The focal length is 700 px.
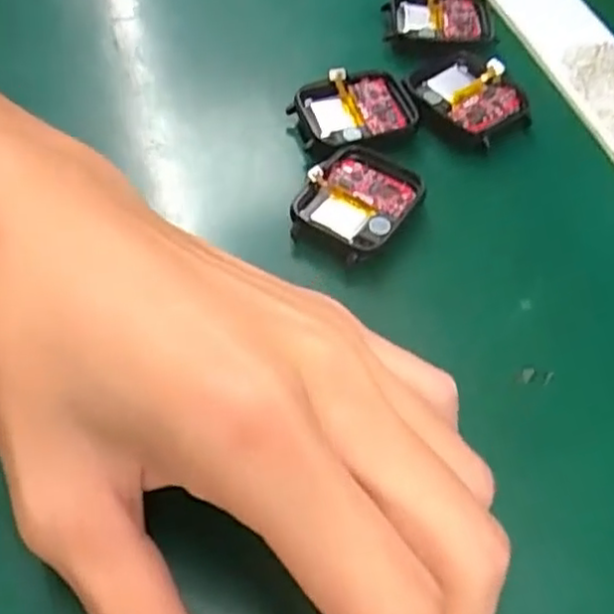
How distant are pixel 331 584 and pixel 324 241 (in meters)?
0.130

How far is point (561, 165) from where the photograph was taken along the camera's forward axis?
268 millimetres

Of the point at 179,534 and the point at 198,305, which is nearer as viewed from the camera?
the point at 198,305

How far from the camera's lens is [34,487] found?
0.152 meters

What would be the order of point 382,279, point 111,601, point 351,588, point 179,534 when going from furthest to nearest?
point 382,279, point 179,534, point 111,601, point 351,588

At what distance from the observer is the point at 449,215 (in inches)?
9.78

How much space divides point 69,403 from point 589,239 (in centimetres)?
18.8

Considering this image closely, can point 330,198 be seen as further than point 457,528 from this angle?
Yes

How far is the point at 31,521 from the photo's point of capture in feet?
0.497

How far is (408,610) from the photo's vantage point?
129mm

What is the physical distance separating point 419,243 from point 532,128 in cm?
7.8

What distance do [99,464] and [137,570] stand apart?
0.025 metres

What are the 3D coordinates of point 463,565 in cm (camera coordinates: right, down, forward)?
(3.2, 5.2, 14.5)

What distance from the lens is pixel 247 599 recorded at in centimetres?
18.9

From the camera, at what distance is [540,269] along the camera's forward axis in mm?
242

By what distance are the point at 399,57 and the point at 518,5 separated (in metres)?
0.340

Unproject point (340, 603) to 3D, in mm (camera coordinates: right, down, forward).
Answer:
(6, 54, 129)

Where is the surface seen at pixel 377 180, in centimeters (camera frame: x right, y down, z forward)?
(2.5, -4.6, 25.2)

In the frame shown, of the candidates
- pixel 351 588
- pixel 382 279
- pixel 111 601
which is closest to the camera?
pixel 351 588

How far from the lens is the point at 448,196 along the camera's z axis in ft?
0.827

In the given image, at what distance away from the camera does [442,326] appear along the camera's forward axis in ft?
0.739

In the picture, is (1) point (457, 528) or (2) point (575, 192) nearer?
(1) point (457, 528)

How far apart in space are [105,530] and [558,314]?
0.157 m
